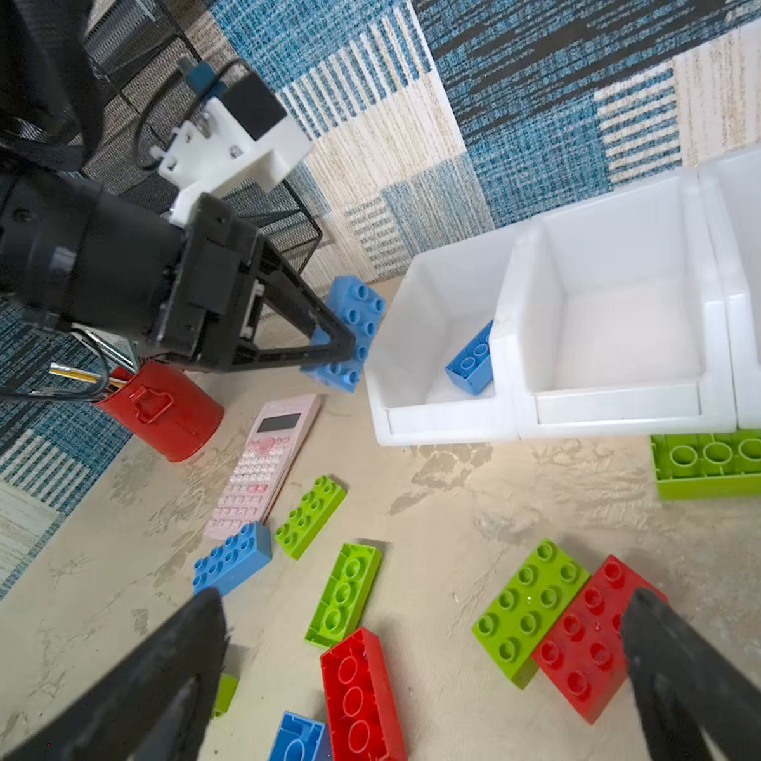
**To drag the red lego near (363,720) away from the green brick near (515,624), should I pull it leftward in the picture?**
Yes.

**Is it true or false that the red lego near (363,720) lies on the side of the green lego near (743,463) opposite the left?**
False.

**Scanning sideways across the image, starting from which edge, right or left, would the green brick near (515,624) turn up sooner?**
Right.

